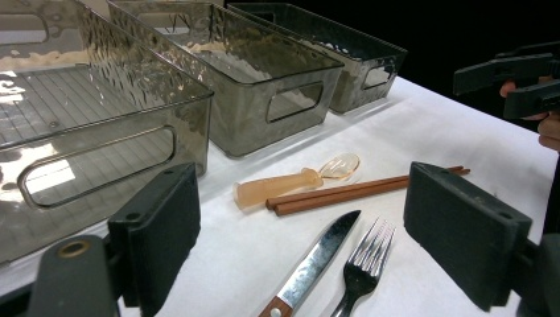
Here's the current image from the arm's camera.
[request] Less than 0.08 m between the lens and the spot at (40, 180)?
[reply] No.
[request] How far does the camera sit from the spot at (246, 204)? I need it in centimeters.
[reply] 22.0 cm or so.
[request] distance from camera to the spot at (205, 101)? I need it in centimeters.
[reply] I'd estimate 19.9 cm.
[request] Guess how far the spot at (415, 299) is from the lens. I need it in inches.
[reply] That's 7.5 in.
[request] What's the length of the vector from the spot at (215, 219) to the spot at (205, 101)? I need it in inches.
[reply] Looks like 3.4 in.
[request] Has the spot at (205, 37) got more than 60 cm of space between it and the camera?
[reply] No.
